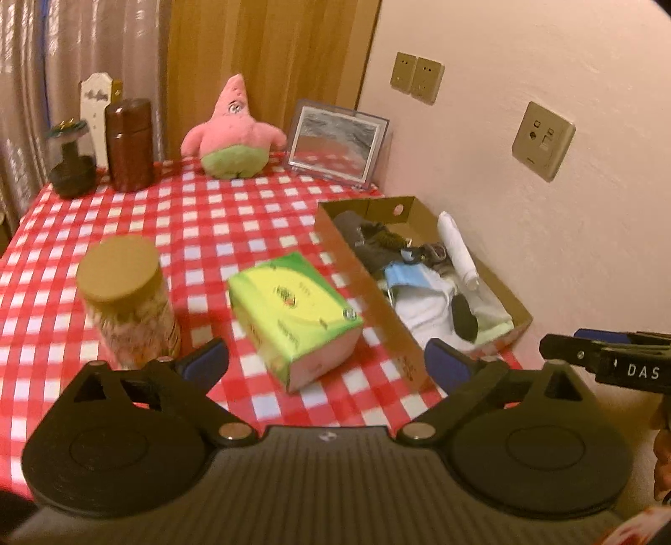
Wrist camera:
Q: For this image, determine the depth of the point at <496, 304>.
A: Roughly 42 centimetres.
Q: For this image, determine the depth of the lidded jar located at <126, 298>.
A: Roughly 24 centimetres.
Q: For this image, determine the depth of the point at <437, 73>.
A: Roughly 49 centimetres.
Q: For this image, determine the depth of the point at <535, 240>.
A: Roughly 37 centimetres.
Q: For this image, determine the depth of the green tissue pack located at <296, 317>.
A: Roughly 31 centimetres.
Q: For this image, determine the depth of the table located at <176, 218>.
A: Roughly 53 centimetres.
